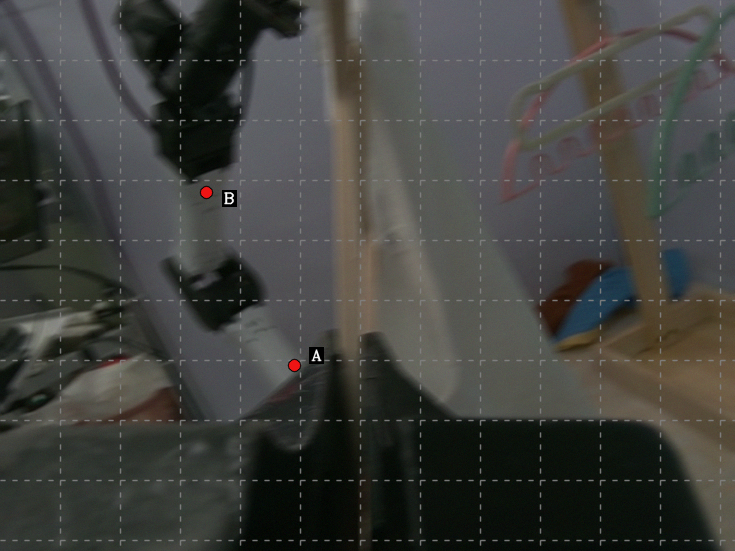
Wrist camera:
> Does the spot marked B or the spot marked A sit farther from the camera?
The spot marked A.
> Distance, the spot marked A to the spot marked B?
26.1 cm.
